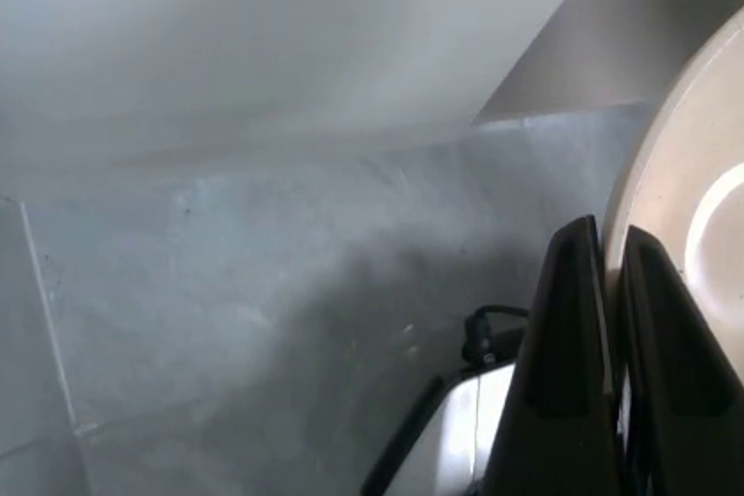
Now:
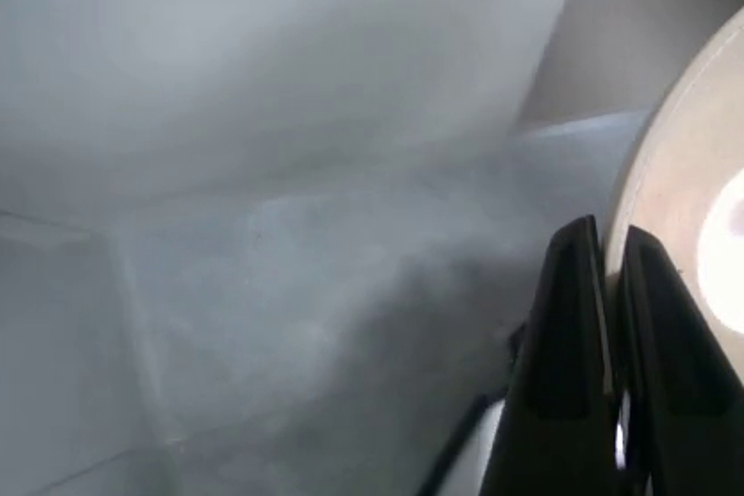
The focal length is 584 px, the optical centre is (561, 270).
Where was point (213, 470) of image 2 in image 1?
[132, 461]
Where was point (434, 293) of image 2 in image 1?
[379, 280]
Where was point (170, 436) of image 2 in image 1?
[82, 424]
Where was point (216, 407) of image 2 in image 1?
[138, 394]
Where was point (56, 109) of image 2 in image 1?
[30, 63]
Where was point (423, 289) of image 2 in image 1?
[368, 276]
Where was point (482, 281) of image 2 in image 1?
[428, 269]
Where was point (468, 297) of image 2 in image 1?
[413, 284]
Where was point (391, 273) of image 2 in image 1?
[335, 258]
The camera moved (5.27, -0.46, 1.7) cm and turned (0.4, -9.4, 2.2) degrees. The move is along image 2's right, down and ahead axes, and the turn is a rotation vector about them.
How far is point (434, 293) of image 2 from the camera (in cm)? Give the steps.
Same point in image 1: (379, 280)
Lens distortion: small
Corrected for the turn = (379, 280) rotated by (-0.4, 9.4, -2.2) degrees = (480, 289)
Parallax in x = 480 - 434 = 46 px
Pixels from centre = 480 - 561 = -81 px
Depth = (focal length * move right - pixels from centre * move ahead) / parallax = (584 * 5.27 - (-81) * 1.7) / 46 = (3077.68 - (-137.7)) / 46 = 3215.38 / 46 = 69.9 cm
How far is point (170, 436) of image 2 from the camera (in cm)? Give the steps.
Same point in image 1: (82, 424)
Lens distortion: too large to triangulate
Depth by eye ≈ 62.4 cm
